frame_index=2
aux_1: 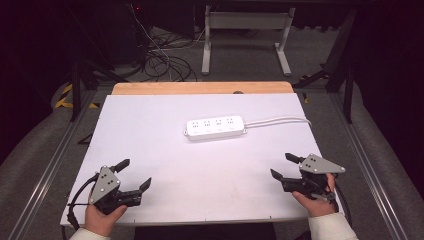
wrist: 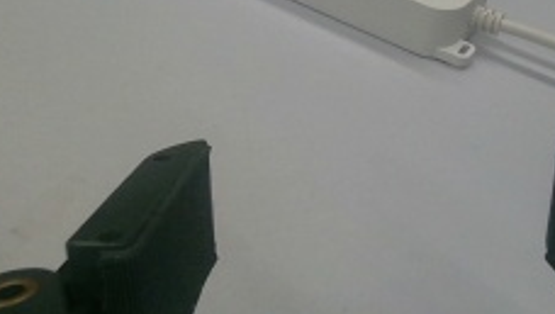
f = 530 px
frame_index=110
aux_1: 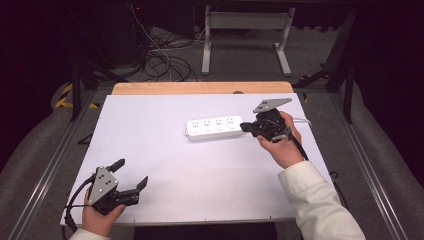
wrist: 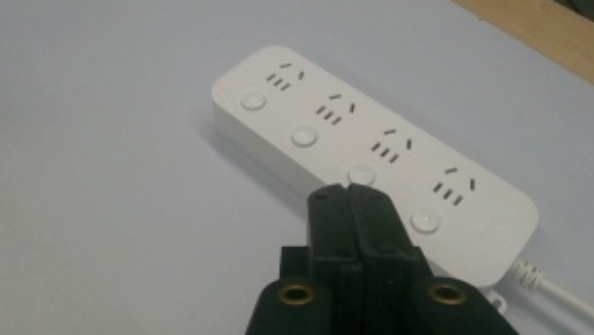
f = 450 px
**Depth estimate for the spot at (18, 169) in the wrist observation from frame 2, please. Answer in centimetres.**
Approx. 22.1 cm.

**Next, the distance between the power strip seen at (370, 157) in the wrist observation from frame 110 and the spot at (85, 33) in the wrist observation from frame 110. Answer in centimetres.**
Approx. 26.1 cm.

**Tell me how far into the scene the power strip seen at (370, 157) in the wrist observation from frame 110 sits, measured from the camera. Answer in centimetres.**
Approx. 25.2 cm.

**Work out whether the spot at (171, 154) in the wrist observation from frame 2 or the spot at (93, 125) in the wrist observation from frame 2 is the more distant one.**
The spot at (93, 125) in the wrist observation from frame 2.

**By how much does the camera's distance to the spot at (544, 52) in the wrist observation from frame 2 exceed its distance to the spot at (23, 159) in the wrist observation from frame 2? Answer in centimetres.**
Approx. 6.9 cm.

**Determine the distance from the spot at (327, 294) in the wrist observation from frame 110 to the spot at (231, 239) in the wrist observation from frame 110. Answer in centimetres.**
Approx. 19.4 cm.

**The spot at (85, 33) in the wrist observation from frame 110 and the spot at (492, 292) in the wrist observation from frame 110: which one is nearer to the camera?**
The spot at (492, 292) in the wrist observation from frame 110.

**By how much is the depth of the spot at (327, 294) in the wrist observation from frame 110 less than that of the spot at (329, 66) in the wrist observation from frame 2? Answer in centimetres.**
20.6 cm.

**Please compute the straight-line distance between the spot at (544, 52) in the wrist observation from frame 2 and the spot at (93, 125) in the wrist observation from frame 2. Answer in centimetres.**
Approx. 24.6 cm.

